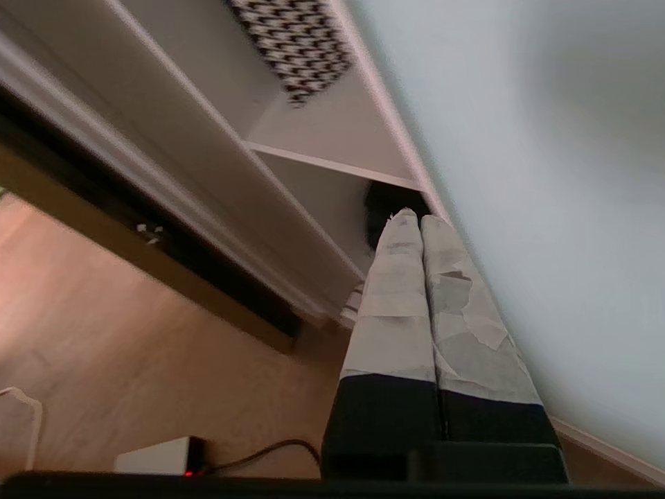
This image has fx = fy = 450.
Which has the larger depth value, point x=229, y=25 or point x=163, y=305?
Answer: point x=163, y=305
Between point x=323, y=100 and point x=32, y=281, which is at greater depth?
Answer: point x=32, y=281
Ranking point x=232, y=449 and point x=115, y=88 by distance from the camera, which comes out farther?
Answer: point x=232, y=449
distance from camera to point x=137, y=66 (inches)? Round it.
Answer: 23
